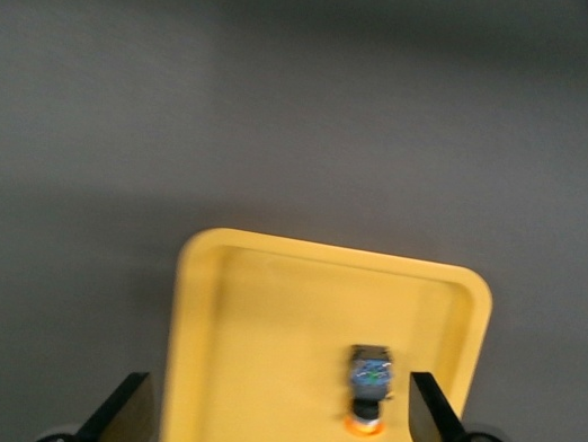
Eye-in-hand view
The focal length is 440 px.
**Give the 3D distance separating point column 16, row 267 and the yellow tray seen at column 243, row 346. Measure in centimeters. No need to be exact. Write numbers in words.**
twenty-two centimetres

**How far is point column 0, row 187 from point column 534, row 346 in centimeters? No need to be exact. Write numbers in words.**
fifty-one centimetres

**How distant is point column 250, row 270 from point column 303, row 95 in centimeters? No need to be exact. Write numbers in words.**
sixteen centimetres

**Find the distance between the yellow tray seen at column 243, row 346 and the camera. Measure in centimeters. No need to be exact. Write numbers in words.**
forty-one centimetres

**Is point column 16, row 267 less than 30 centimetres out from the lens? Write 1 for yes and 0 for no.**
0

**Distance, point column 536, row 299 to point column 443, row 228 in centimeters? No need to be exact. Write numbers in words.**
eleven centimetres

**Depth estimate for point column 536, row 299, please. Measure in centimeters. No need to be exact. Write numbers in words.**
thirty-nine centimetres

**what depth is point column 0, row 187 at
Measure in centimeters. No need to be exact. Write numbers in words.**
thirty-nine centimetres

